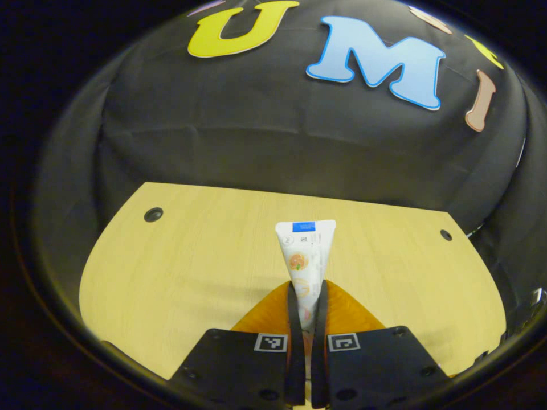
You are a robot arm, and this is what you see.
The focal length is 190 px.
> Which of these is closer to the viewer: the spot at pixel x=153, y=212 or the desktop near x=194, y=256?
The desktop near x=194, y=256
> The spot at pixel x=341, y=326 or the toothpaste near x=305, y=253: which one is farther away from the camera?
The toothpaste near x=305, y=253
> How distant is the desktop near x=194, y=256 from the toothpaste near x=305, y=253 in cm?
31.7 centimetres
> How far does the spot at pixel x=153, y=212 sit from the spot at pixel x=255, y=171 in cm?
34.2 centimetres
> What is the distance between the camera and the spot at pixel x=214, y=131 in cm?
48.5 centimetres
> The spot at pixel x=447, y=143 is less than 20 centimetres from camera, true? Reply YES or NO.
NO
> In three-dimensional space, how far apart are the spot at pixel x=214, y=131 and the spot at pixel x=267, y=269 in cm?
44.9 centimetres
